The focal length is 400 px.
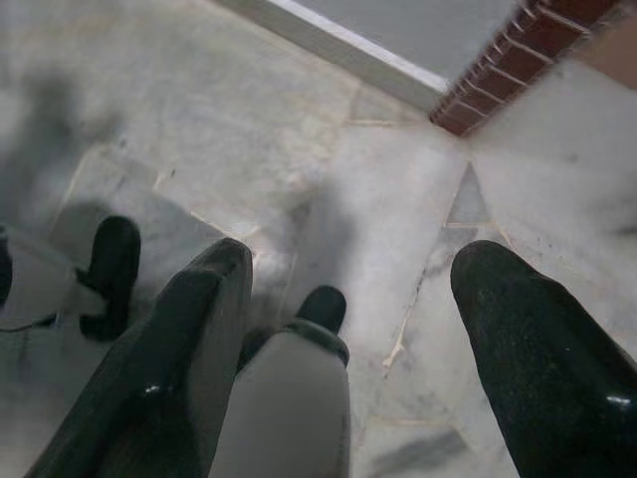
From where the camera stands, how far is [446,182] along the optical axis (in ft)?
2.149

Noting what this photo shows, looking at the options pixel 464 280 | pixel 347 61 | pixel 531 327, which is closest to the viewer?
pixel 531 327

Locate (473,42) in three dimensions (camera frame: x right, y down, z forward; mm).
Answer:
(180, -224, 470)

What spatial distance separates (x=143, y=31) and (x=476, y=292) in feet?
2.474

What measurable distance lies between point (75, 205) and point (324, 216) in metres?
0.407

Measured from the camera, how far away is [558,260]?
2.151ft

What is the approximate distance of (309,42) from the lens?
25.01 inches

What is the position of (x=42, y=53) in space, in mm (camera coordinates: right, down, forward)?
(-463, -303, 672)

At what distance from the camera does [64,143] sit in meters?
0.660

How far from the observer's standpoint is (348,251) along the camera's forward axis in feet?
2.127

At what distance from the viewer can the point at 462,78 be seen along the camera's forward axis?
518mm

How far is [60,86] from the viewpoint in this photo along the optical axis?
0.667 metres

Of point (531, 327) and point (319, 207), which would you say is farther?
point (319, 207)

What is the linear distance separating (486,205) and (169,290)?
0.659 meters

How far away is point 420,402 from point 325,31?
58.2 cm

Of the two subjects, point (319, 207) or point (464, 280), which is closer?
point (464, 280)

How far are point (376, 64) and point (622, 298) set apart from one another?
0.543m

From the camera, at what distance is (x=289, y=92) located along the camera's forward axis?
661 mm

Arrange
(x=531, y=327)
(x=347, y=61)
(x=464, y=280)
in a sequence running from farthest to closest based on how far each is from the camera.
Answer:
1. (x=347, y=61)
2. (x=464, y=280)
3. (x=531, y=327)

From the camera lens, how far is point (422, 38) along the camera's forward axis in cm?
51.0

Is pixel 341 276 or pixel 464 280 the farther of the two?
pixel 341 276

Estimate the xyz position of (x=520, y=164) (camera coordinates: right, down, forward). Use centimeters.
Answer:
(32.9, -11.4, 65.9)
